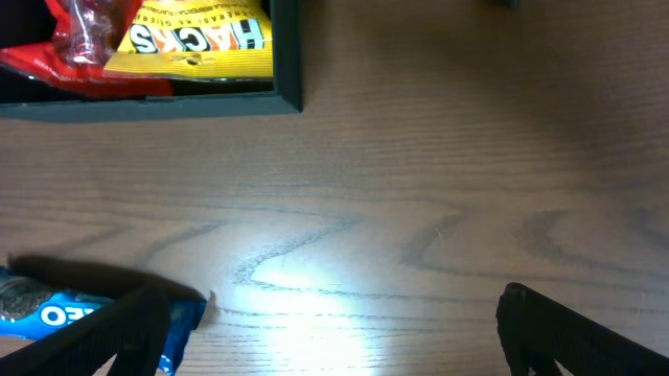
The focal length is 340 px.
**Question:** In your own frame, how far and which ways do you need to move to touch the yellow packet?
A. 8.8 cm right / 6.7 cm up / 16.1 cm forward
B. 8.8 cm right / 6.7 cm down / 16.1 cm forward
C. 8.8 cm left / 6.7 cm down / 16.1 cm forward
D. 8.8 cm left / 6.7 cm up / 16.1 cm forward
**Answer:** D

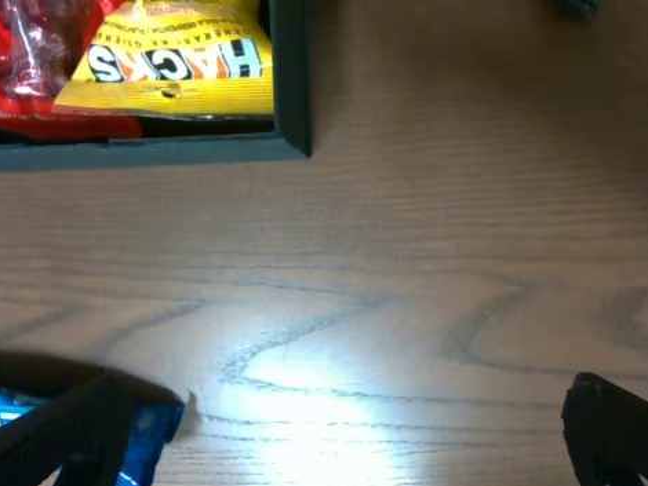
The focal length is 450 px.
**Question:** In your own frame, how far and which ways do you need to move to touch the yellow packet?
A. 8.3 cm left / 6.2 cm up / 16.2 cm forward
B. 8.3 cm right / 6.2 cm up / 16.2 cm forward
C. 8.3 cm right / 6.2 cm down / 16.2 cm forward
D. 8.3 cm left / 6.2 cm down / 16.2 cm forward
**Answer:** A

